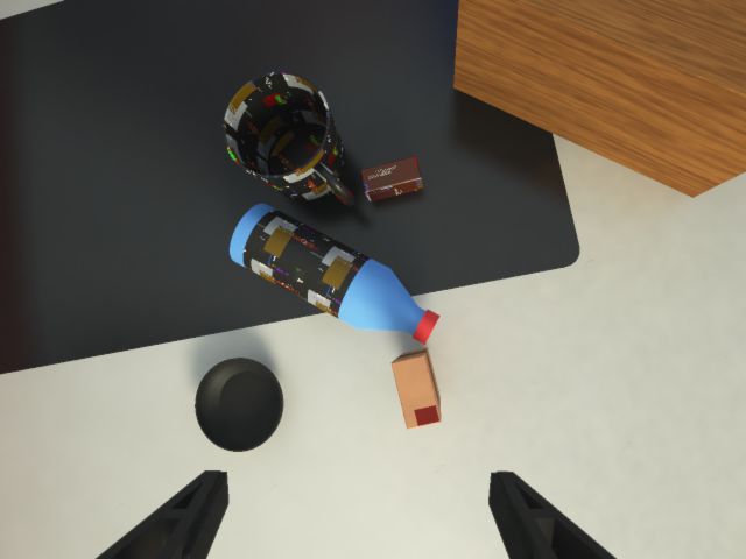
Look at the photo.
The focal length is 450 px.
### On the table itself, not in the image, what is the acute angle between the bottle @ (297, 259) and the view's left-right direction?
28 degrees

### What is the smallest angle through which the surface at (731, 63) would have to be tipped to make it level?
0 degrees

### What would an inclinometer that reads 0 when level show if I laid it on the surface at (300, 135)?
0 degrees

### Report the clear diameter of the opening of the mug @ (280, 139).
9 centimeters

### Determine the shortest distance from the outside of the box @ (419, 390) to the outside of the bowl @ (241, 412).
12 centimeters

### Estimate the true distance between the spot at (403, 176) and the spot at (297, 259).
13 centimeters

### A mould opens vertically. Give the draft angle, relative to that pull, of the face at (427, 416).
90 degrees

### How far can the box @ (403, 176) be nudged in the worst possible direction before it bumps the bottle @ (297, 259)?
5 centimeters

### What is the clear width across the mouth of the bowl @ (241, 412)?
9 centimeters

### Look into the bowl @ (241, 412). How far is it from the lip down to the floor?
2 centimeters

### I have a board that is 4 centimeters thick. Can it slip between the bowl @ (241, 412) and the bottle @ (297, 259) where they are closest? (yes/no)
yes

